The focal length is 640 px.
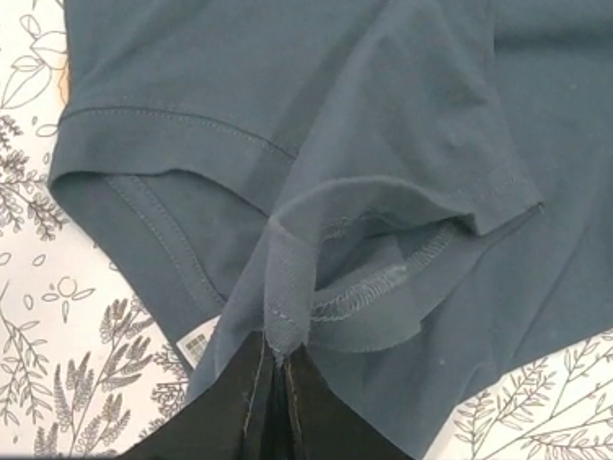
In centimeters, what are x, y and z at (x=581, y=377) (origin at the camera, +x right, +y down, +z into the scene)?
(11.3, 6.1, 26.3)

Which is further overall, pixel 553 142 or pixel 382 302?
pixel 553 142

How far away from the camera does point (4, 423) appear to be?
260 millimetres

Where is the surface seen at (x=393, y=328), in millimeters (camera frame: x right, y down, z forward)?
(31, 35, 227)

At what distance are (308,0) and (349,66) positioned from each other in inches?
2.06

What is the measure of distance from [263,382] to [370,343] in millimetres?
122

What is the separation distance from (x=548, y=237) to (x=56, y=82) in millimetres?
208

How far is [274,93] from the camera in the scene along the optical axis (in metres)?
0.263

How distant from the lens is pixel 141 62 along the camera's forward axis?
260 millimetres

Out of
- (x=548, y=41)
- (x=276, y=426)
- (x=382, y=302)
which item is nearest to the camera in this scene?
(x=276, y=426)

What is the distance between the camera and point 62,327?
0.261m

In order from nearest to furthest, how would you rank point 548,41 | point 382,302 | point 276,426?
point 276,426, point 382,302, point 548,41

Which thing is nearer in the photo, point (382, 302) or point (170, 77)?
point (382, 302)

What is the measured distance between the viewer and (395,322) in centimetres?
22.7

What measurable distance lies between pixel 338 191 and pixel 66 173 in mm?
112

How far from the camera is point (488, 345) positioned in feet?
0.820

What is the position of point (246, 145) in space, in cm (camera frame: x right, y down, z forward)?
(-2.4, -3.4, 26.2)

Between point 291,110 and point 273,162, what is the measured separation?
0.073ft

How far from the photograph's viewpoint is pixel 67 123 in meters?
0.250

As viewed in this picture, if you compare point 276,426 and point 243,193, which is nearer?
point 276,426

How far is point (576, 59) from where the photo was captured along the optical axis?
25.8 centimetres

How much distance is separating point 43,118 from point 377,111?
13.8 cm

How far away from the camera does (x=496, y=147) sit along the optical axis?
25.1 cm
